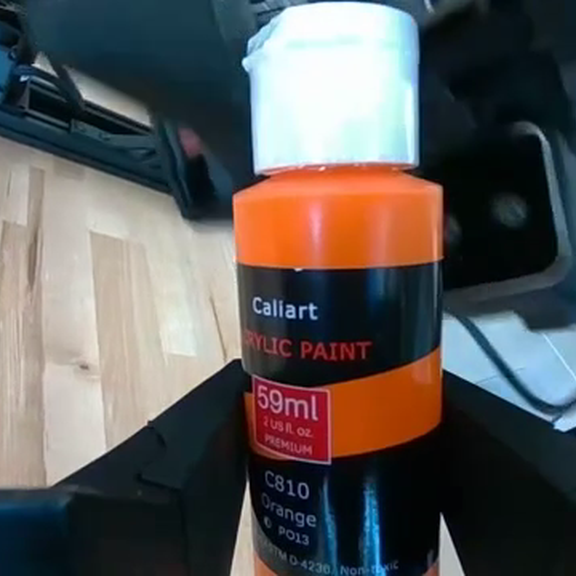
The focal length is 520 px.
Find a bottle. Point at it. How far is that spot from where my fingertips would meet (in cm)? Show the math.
Where the fingertips would meet: at (335, 383), depth ≈ 11.0 cm
Bottle: at (338, 221), depth ≈ 7.4 cm
Ahead = object depth − fingertip depth = 7.4 − 11.0 = -3.6 cm
Right of the fingertips ≈ -0.3 cm
Down from the fingertips ≈ -2.9 cm
Total distance = √(ahead² + right² + down²) = √((-3.6)² + (-0.3)² + (-2.9)²) = 4.6 cm
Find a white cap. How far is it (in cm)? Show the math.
Pixel: (332, 63)
Opposite edges: (251, 89), (416, 81)
Apparent span = √((416 − 251)² + (89 − 81)²) = 165 px
Real span ≈ 2.5 cm
Depth = focal length × real span / apparent span = 520 × 2.5 / 165 = 7.9 cm
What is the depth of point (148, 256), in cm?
39.9
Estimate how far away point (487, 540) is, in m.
0.08
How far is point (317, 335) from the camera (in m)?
0.08
